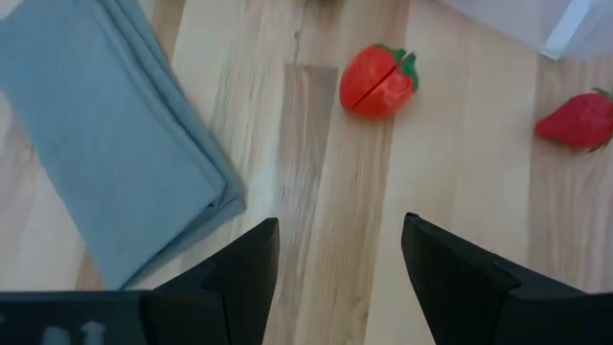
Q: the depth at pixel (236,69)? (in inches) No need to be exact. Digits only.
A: 9
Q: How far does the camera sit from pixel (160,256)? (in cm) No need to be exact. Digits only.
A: 21
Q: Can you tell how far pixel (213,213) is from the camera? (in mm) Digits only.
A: 207
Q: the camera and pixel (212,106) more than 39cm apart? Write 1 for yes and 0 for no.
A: 0
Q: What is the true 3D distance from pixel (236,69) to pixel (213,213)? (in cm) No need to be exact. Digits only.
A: 11
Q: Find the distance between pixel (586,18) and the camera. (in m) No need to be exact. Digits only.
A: 0.20
